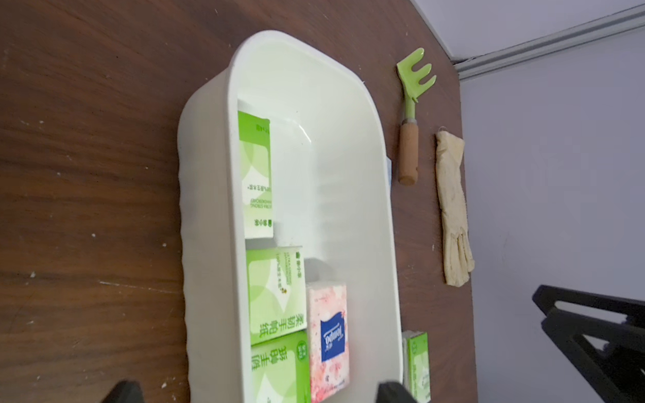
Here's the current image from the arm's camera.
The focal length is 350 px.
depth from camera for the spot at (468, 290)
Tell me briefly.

The z-distance from the camera to the spot at (468, 290) is 0.714 meters.

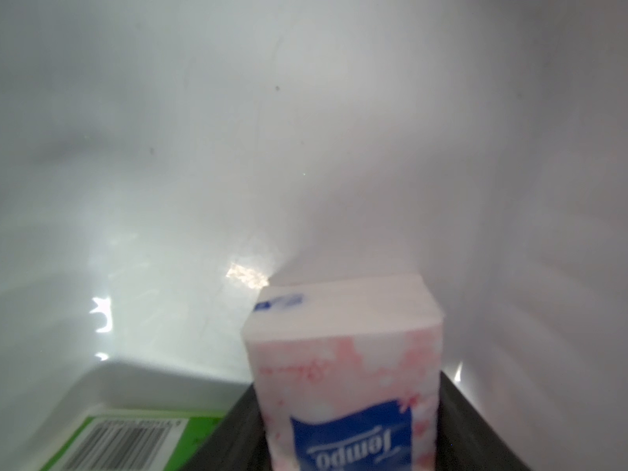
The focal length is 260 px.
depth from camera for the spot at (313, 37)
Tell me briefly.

The z-distance from the camera to the spot at (313, 37) is 0.068 meters.

